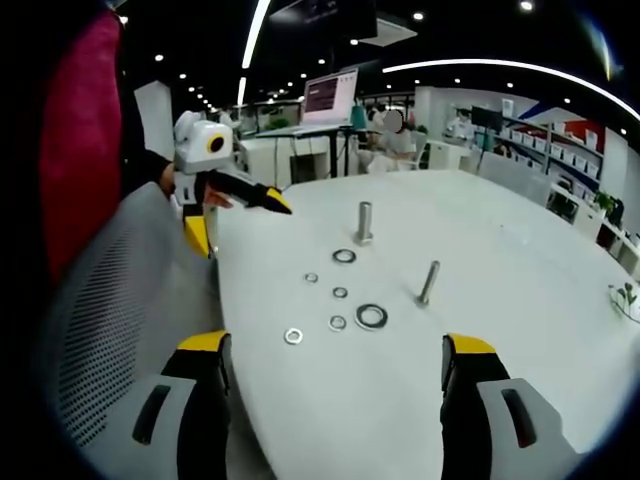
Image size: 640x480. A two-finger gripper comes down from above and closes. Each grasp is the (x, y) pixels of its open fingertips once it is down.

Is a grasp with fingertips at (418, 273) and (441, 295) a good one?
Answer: Yes

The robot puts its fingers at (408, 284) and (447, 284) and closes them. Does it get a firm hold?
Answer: Yes

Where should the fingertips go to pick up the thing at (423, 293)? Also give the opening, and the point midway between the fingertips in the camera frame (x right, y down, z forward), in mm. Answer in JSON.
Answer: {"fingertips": [[420, 278], [437, 290]], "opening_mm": 26, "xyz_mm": [112, 44, 212]}

